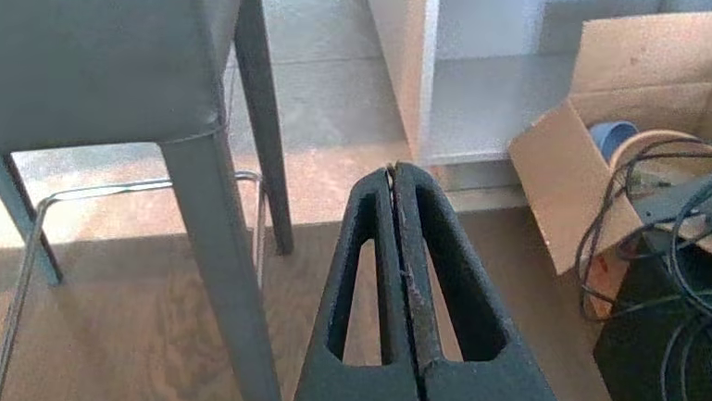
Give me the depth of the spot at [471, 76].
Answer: 116.0 centimeters, roughly.
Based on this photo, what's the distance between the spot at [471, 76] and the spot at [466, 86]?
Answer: It comes to 4.1 centimeters.
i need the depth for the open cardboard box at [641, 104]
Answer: Around 92.4 centimeters.
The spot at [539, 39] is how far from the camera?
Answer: I'd estimate 120.3 centimeters.
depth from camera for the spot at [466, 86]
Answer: The spot at [466, 86] sits about 113.2 centimeters away.
